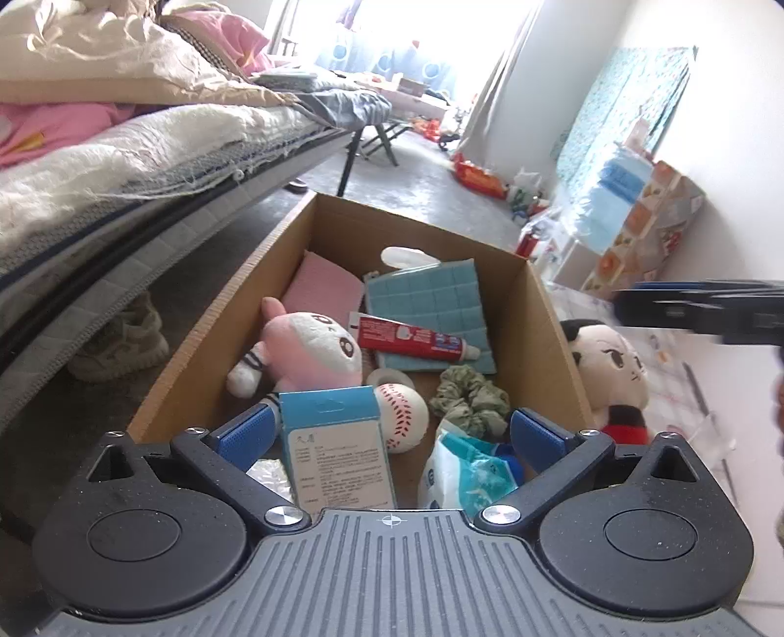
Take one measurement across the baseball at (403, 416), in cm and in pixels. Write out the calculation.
Actual span ≈ 5.2 cm
Edges: (397, 383), (410, 449)
Apparent span = sqrt((410 - 397)^2 + (449 - 383)^2) = 67 px
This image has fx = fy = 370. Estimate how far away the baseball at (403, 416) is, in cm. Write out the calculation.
Distance from the camera = focal length * actual span / apparent span = 370 * 5.2 / 67 = 28.7 cm
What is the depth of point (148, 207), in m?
0.37
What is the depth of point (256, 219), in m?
1.26
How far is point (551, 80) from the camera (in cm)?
200.3
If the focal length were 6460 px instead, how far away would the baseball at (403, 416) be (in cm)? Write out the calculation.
Distance from the camera = focal length * actual span / apparent span = 6460 * 5.2 / 67 = 501.4 cm
